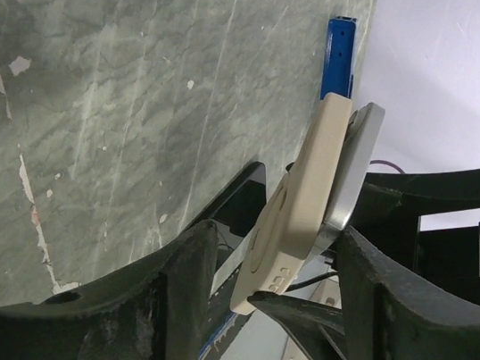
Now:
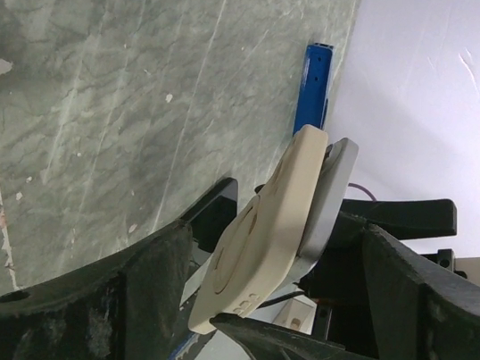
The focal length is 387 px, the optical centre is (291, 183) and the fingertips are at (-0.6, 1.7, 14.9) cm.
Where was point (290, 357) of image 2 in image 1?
[329, 334]
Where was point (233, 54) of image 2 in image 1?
[253, 35]
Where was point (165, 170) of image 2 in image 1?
[191, 158]
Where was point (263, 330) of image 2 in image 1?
[301, 307]
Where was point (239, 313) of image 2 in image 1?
[275, 290]
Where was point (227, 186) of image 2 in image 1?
[254, 170]
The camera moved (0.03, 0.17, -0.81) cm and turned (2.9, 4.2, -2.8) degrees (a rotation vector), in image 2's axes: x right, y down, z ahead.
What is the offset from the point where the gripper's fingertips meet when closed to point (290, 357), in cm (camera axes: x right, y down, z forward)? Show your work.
In image 1: (329, 334)
Lens distortion: small
With the camera's turn undone = (329, 334) rotated by (-2.9, -4.2, 2.8) degrees = (293, 357)
Disparity in x = 293 - 290 = 3 px, too small to triangulate
Depth by eye: about 20.0 cm
Right of the camera = (x - centre x) * depth / focal length = (290 - 291) * 20.0 / 387 = -0.1 cm
Down from the camera = (y - centre y) * depth / focal length = (357 - 183) * 20.0 / 387 = 9.0 cm
Offset = (right, down, depth) - fingertips = (-0.1, 9.0, 20.0) - (-0.6, 1.7, 14.9) = (0.5, 7.3, 5.1) cm
Is that point where the fingertips would close? no
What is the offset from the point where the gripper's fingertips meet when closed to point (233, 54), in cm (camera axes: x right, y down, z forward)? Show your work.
In image 1: (253, 35)
Lens distortion: small
With the camera's turn undone = (253, 35) rotated by (-2.9, -4.2, 2.8) degrees = (232, 53)
Disparity in x = 232 - 233 = -1 px, too small to triangulate
Depth by eye: about 31.8 cm
Right of the camera = (x - centre x) * depth / focal length = (233 - 291) * 31.8 / 387 = -4.8 cm
Down from the camera = (y - centre y) * depth / focal length = (54 - 183) * 31.8 / 387 = -10.6 cm
Offset = (right, down, depth) - fingertips = (-4.8, -10.6, 31.8) - (-0.6, 1.7, 14.9) = (-4.2, -12.3, 16.9) cm
Is that point where the fingertips would close? no
